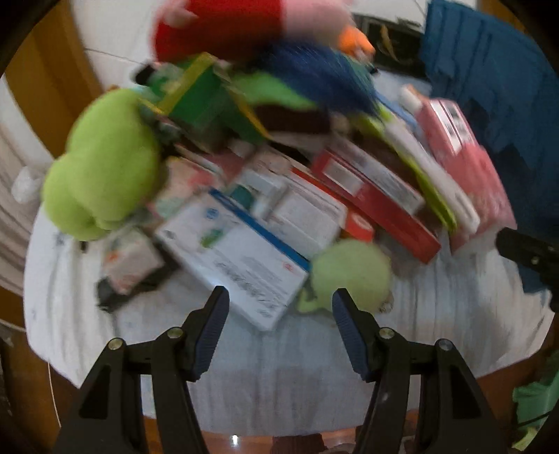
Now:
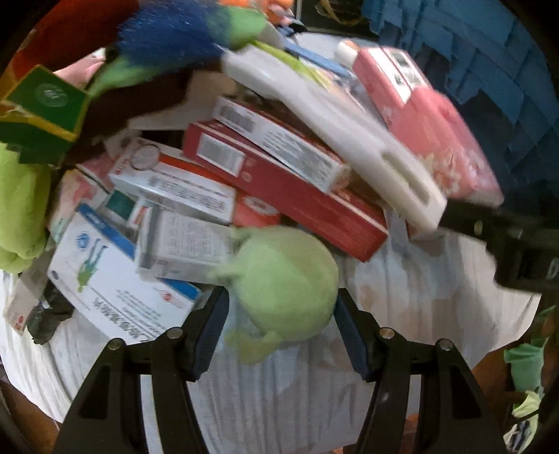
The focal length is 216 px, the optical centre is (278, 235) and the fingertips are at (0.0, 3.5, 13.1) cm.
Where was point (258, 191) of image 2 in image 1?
[368, 209]
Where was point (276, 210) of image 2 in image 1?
[371, 228]
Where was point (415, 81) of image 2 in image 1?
[463, 133]
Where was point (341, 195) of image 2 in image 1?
[418, 218]
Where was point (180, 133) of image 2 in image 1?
[303, 153]
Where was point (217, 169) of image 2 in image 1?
[338, 188]
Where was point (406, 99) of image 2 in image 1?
[456, 149]
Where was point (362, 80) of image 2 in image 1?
[423, 126]
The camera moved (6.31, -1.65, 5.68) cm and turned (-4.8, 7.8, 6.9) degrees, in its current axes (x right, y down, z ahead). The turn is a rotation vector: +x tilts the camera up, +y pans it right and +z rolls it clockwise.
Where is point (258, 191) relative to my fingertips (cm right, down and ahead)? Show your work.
Match in image 1: (368, 209)
Lens distortion: too large to triangulate
Depth ≈ 12.9 cm
Right of the camera = (x - centre x) × depth / focal length = (258 - 278) × 12.9 / 216 = -1.2 cm
Down from the camera = (y - centre y) × depth / focal length = (191 - 235) × 12.9 / 216 = -2.6 cm
From the fingertips = (right, down, depth) - fingertips = (-1.2, -2.6, 12.9) - (0.0, 3.5, 13.1) = (-1.2, -6.1, -0.2) cm
Between the fingers? no
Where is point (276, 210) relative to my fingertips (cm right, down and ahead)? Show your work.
Match in image 1: (371, 228)
Lens distortion: too large to triangulate
Depth ≈ 13.7 cm
Right of the camera = (x - centre x) × depth / focal length = (276 - 278) × 13.7 / 216 = -0.1 cm
Down from the camera = (y - centre y) × depth / focal length = (210 - 235) × 13.7 / 216 = -1.6 cm
From the fingertips = (right, down, depth) - fingertips = (-0.1, -1.6, 13.7) - (0.0, 3.5, 13.1) = (-0.1, -5.1, 0.6) cm
Between the fingers? no
